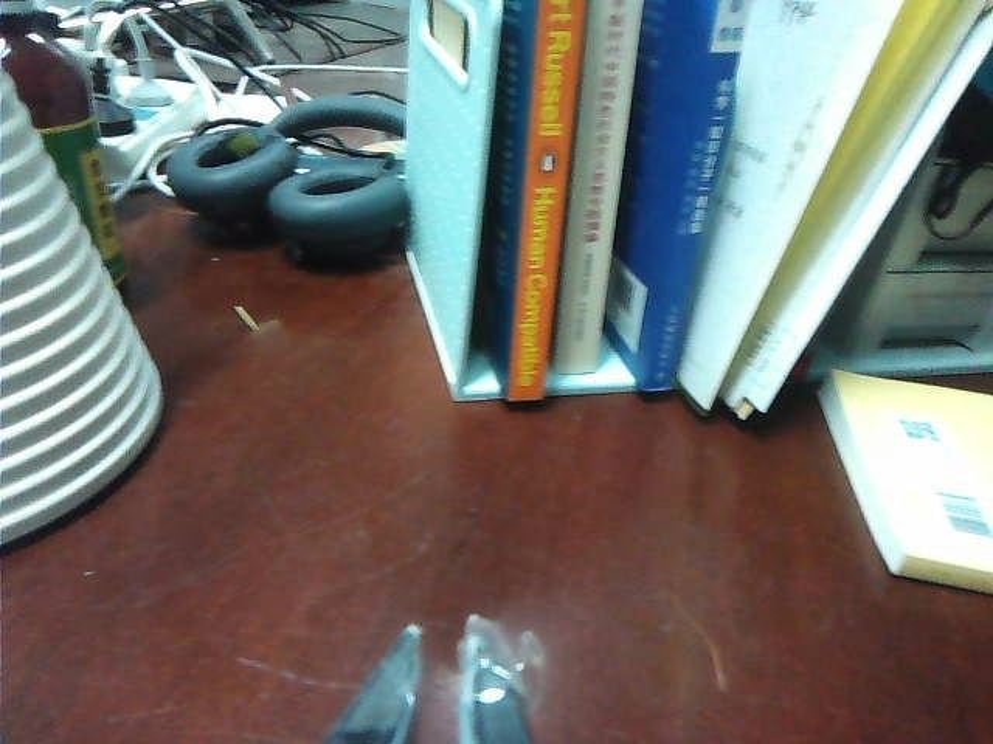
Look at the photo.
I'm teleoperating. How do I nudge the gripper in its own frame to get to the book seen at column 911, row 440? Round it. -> right: 20 cm; down: 11 cm; forward: 21 cm
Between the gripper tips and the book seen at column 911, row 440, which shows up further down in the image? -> the gripper tips
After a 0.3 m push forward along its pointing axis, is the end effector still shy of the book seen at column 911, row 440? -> no
